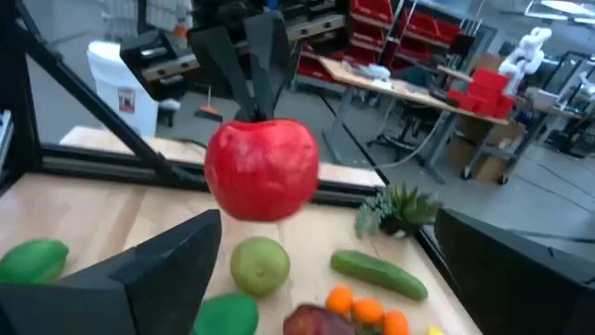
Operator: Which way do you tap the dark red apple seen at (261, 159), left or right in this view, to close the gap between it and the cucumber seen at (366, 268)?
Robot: Right.
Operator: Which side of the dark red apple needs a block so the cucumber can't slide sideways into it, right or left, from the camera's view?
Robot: Right.
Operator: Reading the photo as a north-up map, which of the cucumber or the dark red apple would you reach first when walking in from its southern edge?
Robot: The cucumber.
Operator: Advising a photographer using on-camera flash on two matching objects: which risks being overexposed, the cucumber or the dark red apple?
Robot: The dark red apple.
